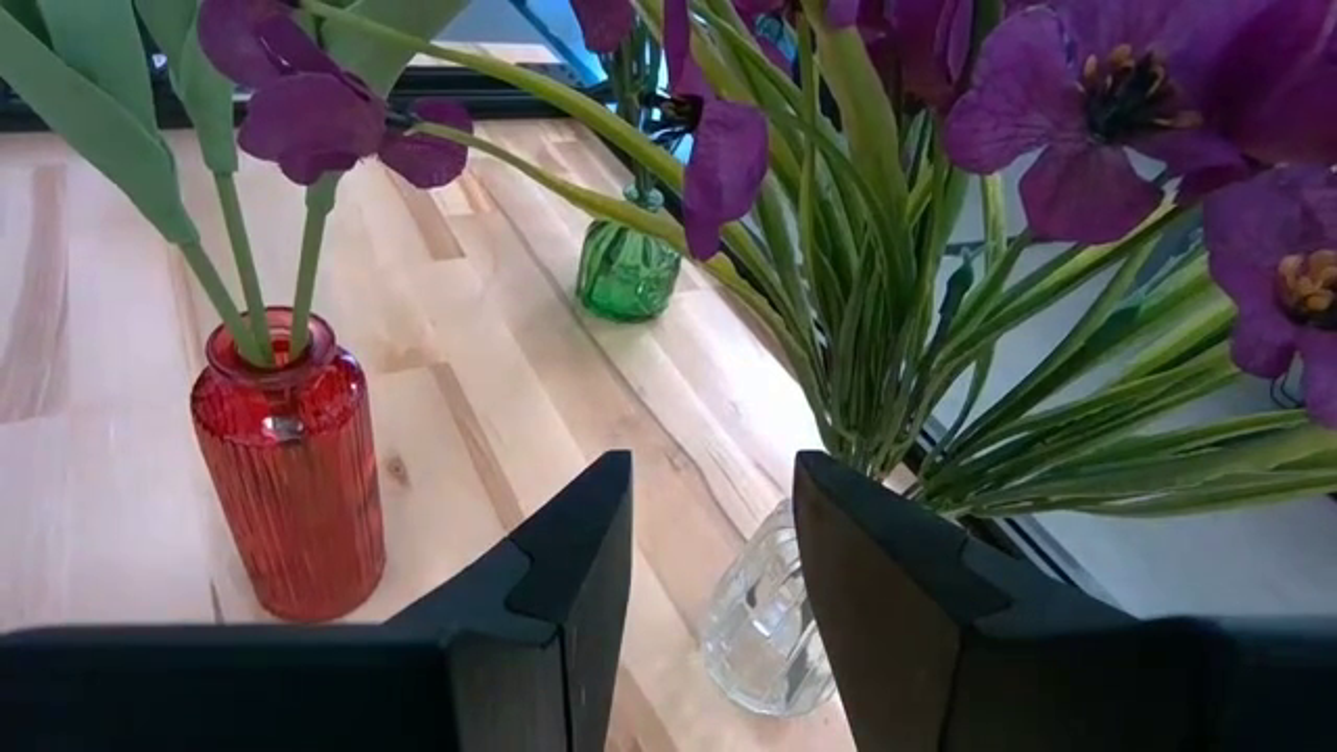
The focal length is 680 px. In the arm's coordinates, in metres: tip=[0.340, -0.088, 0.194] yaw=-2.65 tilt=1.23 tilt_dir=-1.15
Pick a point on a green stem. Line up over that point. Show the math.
Green stem: pixel (224, 184)
Spot straight below the gripper: below the picture
Offset right in the picture ≈ -0.130 m
Offset up in the picture ≈ 0.104 m
Picture right, in the arm's axes = (cos(yaw), sin(yaw)) = (cos(-2.65), sin(-2.65)) = (-0.882, -0.472)
Picture up, in the arm's axes = (-sin(yaw), cos(yaw)) = (0.472, -0.882)
Move = offset right × picture right + offset up × picture up = -0.130 × (-0.882, -0.472) + 0.104 × (0.472, -0.882) = (0.164, -0.030) m
New position = tip + move = (0.340, -0.088) + (0.164, -0.030) = (0.504, -0.118) m
Length of the move = √(0.164² + (-0.030)²) = 0.167 m
Already lined up (within 0.02 m)? 0.167 ≥ 0.02, so no
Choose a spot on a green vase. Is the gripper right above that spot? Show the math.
Green vase: pixel (629, 260)
Spot straight below the gripper: below the picture
Offset right in the picture ≈ -0.004 m
Offset up in the picture ≈ 0.308 m
Picture right, in the arm's axes = (cos(yaw), sin(yaw)) = (cos(-2.65), sin(-2.65)) = (-0.882, -0.472)
Picture up, in the arm's axes = (-sin(yaw), cos(yaw)) = (0.472, -0.882)
Move = offset right × picture right + offset up × picture up = -0.004 × (-0.882, -0.472) + 0.308 × (0.472, -0.882) = (0.149, -0.270) m
New position = tip + move = (0.340, -0.088) + (0.149, -0.270) = (0.489, -0.358) m
Length of the move = √(0.149² + (-0.270)²) = 0.308 m
Lined up (within 0.02 m)? 0.308 ≥ 0.02, so no
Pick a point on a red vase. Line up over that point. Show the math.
Red vase: pixel (280, 416)
Spot straight below the gripper: below the picture
Offset right in the picture ≈ -0.116 m
Offset up in the picture ≈ 0.082 m
Picture right, in the arm's axes = (cos(yaw), sin(yaw)) = (cos(-2.65), sin(-2.65)) = (-0.882, -0.472)
Picture up, in the arm's axes = (-sin(yaw), cos(yaw)) = (0.472, -0.882)
Move = offset right × picture right + offset up × picture up = -0.116 × (-0.882, -0.472) + 0.082 × (0.472, -0.882) = (0.141, -0.018) m
New position = tip + move = (0.340, -0.088) + (0.141, -0.018) = (0.481, -0.106) m
Length of the move = √(0.141² + (-0.018)²) = 0.142 m
Already lined up (within 0.02 m)? 0.142 ≥ 0.02, so no
